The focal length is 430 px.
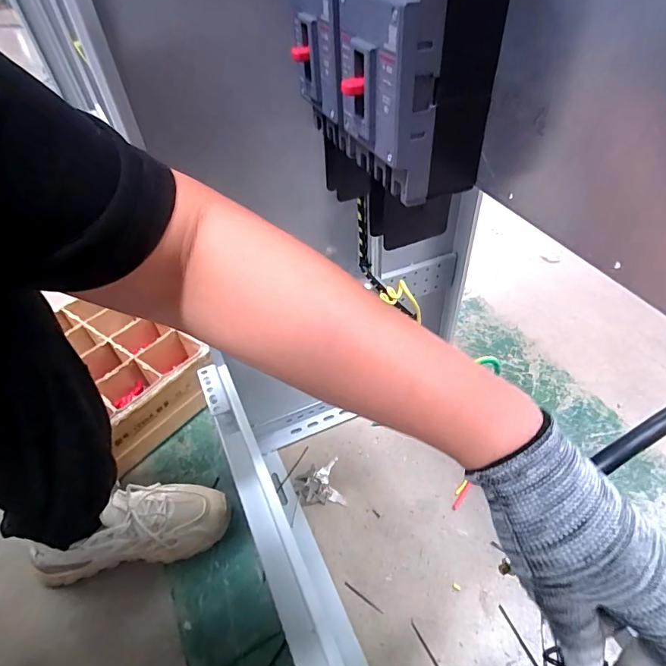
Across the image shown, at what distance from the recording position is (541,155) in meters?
0.243

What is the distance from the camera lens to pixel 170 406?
28.19 inches

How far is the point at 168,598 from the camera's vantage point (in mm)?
558

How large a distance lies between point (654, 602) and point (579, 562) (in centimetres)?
3.4

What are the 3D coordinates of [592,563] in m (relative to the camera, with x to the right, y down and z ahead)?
(0.114, 0.102, 0.174)

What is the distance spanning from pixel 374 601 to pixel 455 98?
1.837ft

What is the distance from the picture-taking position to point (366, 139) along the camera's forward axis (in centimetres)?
28.2

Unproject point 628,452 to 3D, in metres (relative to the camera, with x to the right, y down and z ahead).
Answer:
(0.182, 0.074, 0.246)

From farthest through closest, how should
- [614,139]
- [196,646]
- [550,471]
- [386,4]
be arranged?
[196,646] > [386,4] > [614,139] > [550,471]

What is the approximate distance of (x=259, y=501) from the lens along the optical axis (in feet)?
1.479

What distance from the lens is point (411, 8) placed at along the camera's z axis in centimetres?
21.7

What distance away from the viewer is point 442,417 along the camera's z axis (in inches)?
7.96

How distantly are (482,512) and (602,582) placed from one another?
0.456m

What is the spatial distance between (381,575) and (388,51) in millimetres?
574

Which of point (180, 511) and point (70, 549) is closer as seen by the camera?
point (70, 549)

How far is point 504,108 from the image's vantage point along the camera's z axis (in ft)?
0.822

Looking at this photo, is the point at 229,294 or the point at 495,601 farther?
the point at 495,601

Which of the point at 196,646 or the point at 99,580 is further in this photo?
the point at 99,580

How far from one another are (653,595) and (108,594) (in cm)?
62.8

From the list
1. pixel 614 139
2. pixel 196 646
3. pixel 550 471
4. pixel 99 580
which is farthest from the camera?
pixel 99 580

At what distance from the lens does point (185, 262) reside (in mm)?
254

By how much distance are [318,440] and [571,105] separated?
23.54 inches

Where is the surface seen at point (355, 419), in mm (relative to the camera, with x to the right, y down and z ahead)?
(41, 151, 733)
